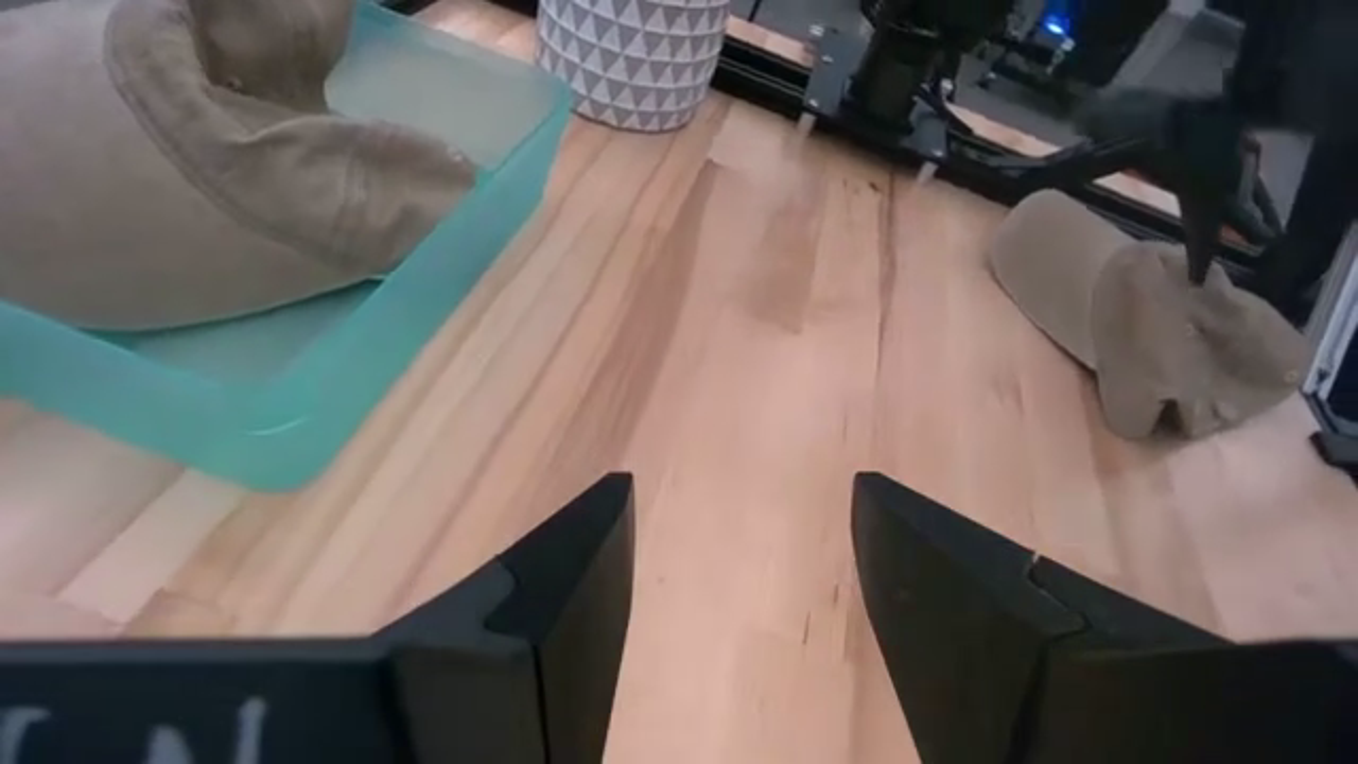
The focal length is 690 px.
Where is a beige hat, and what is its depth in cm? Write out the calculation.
Pixel: (1195, 353)
Opposite edges: (1004, 221), (1251, 415)
Apparent size = sqrt((1251 - 1004)^2 + (415 - 221)^2) = 314 px
True size ≈ 20.3 cm
Depth = focal length * true size / apparent size = 690 * 20.3 / 314 = 44.6 cm
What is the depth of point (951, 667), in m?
0.075
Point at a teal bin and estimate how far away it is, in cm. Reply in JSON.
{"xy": [266, 400], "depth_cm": 20.9}
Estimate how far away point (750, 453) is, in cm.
31.7
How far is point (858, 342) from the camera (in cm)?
39.4
